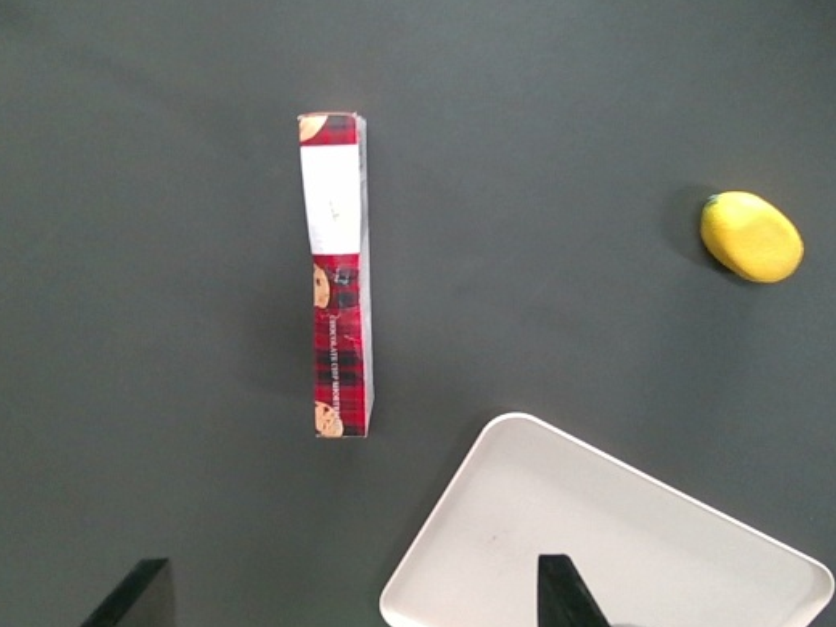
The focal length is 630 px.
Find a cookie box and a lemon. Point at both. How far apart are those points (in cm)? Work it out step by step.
Cookie box: pixel (338, 270), depth ≈ 44.6 cm
Lemon: pixel (749, 233), depth ≈ 46.3 cm
Gap in the image plane ≈ 30.7 cm
Depth gap = 46.3 - 44.6 = 1.7 cm
Total distance = √(gap in the image plane² + depth gap²) = √(30.7² + 1.7²) = 30.7 cm
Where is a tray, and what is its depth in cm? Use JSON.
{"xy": [603, 560], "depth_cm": 59.9}
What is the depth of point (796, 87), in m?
0.469
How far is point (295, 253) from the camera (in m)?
0.529
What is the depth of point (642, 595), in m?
0.608
